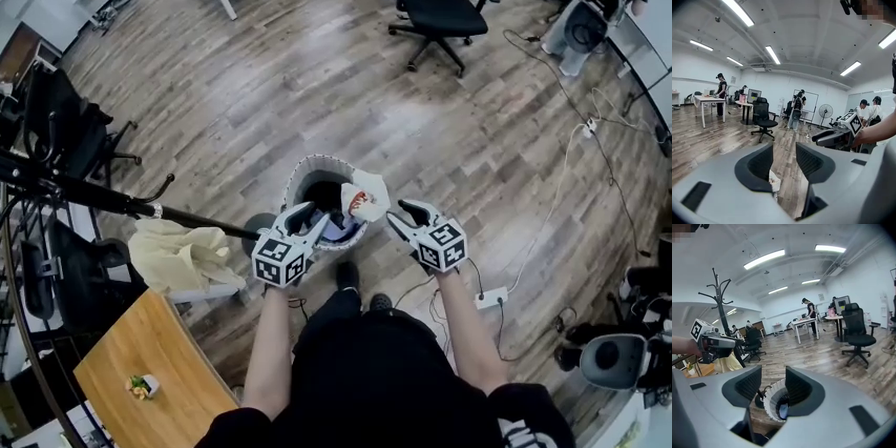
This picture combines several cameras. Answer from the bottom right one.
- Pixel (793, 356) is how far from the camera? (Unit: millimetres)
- Approx. 1771 millimetres
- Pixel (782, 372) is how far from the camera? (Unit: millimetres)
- Approx. 1296 millimetres
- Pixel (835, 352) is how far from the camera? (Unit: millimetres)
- Approx. 1418 millimetres
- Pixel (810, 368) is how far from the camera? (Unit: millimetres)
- Approx. 1226 millimetres
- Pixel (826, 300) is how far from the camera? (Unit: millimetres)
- Approx. 4617 millimetres
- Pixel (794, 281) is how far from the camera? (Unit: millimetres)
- Approx. 3735 millimetres
